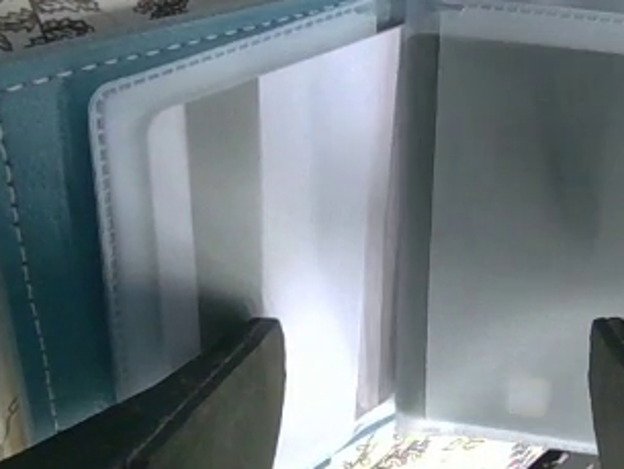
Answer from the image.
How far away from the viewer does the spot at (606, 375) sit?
around 12.8 centimeters
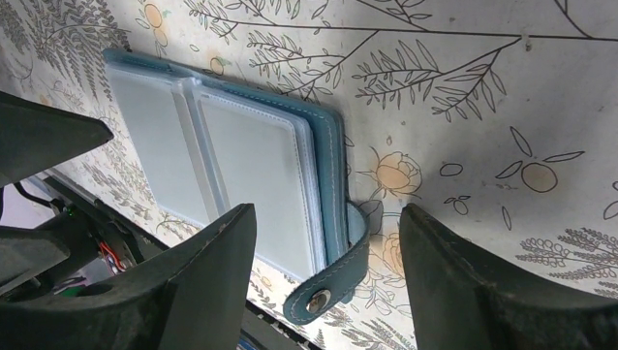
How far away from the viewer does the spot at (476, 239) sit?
around 13.7 centimeters
